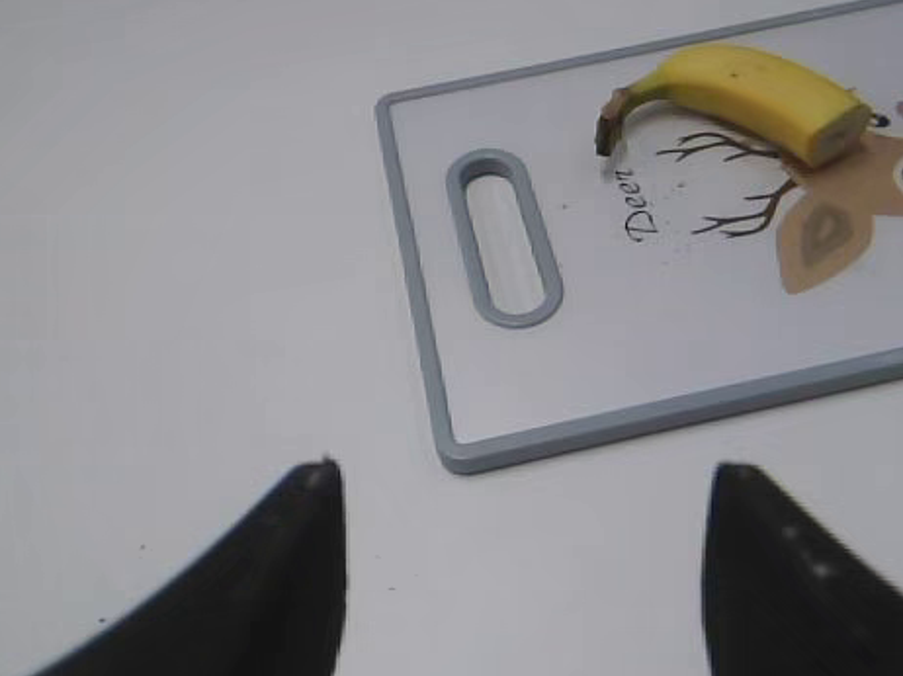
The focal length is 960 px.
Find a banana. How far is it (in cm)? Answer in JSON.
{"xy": [749, 88], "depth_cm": 45.3}
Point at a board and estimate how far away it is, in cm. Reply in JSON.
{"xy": [659, 307], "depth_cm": 41.1}
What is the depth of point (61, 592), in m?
0.356
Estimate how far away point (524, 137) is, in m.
0.485
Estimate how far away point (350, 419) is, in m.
0.392
